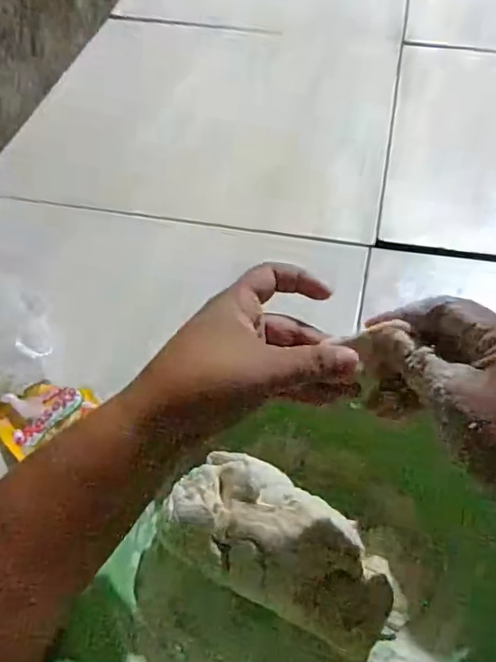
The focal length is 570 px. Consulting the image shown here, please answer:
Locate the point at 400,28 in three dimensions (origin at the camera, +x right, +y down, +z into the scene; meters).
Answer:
(0.250, -0.487, 1.009)

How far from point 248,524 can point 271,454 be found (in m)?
0.11

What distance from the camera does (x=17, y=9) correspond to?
1361 millimetres

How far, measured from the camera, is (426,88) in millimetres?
911

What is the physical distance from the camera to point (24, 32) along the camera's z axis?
1.38 meters

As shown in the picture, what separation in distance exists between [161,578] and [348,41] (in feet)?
2.99

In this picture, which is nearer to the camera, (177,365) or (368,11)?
(177,365)

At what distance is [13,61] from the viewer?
135.0 cm

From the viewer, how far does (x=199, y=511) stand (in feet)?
1.21

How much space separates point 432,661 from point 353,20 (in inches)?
39.40

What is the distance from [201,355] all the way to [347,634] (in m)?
0.20

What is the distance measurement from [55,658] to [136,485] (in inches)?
3.83

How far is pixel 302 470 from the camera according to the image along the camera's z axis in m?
0.46

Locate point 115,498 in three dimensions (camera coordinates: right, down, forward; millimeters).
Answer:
(-71, 91, 293)

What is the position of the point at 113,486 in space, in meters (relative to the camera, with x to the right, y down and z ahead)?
(-0.072, 0.084, 0.292)

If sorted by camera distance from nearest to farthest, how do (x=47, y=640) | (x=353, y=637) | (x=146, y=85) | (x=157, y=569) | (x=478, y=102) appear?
(x=47, y=640)
(x=353, y=637)
(x=157, y=569)
(x=478, y=102)
(x=146, y=85)

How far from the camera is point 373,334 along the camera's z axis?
0.32 m

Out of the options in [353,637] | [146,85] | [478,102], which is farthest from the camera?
[146,85]

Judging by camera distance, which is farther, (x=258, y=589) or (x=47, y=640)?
(x=258, y=589)

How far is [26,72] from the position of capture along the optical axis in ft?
4.59

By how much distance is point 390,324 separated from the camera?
320mm

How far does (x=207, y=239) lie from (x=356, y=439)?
1.156 feet
